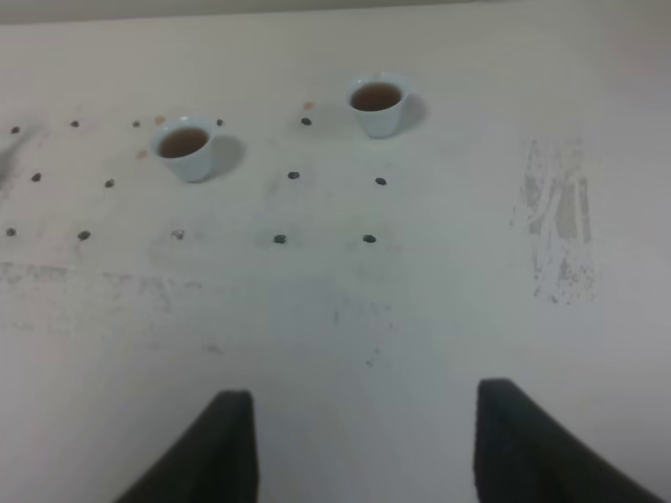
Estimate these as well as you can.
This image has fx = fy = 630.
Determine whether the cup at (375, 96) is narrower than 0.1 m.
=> yes
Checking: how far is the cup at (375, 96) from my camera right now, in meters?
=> 0.549 m
